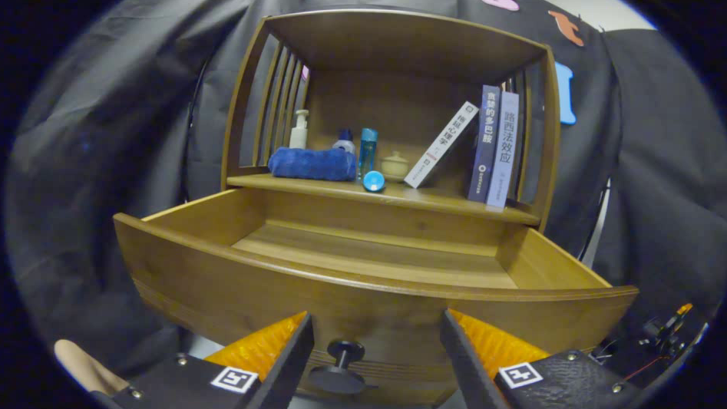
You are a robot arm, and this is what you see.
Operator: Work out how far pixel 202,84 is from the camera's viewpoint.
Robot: 60.4 cm
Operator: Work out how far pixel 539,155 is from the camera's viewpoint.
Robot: 67.0 cm
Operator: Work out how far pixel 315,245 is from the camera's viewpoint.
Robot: 43.9 cm
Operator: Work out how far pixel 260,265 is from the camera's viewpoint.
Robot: 14.1 cm
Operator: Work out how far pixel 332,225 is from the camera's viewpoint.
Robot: 48.8 cm
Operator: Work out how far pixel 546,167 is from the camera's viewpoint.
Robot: 32.9 cm
